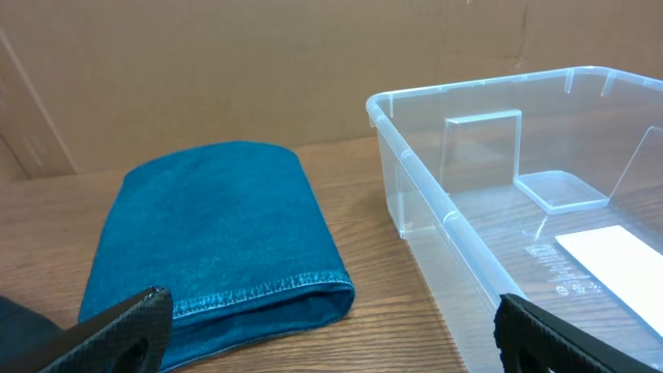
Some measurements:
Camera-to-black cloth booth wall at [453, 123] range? I can't tell, because I don't see any black cloth booth wall.
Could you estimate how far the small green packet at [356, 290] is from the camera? The camera can't see the small green packet from here.
At which pixel can you see a cardboard wall, and how far away, in centimetres? [260, 62], 54.3 cm
